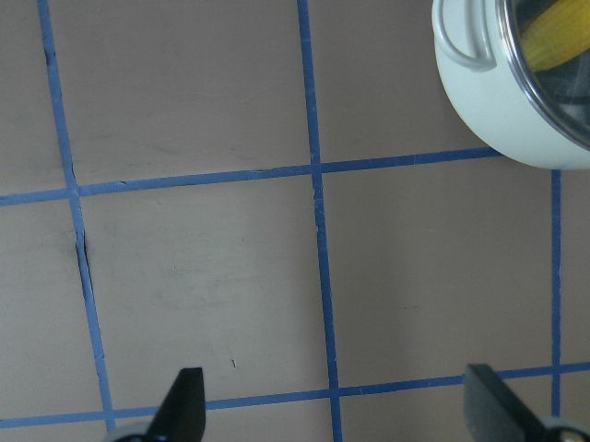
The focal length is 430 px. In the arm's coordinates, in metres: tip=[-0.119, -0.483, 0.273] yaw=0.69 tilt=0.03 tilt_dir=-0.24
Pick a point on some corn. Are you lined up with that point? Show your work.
Corn: at (556, 37)
Where the gripper would land: (305, 245)
Error right in the image ≈ 0.194 m
Error up in the image ≈ 0.177 m
Image right, in the arm's axes = (cos(yaw), sin(yaw)) = (cos(0.69), sin(0.69)) = (0.771, 0.637)
Image up, in the arm's axes = (-sin(yaw), cos(yaw)) = (-0.637, 0.771)
Move = error right × image right + error up × image up = 0.194 × (0.771, 0.637) + 0.177 × (-0.637, 0.771) = (0.037, 0.260) m
Goal = tip + move = (-0.119, -0.483) + (0.037, 0.260) = (-0.082, -0.223) m
Length of the move = √(0.037² + 0.260²) = 0.263 m
Lined up (within 0.02 m)? 0.263 ≥ 0.02, so no
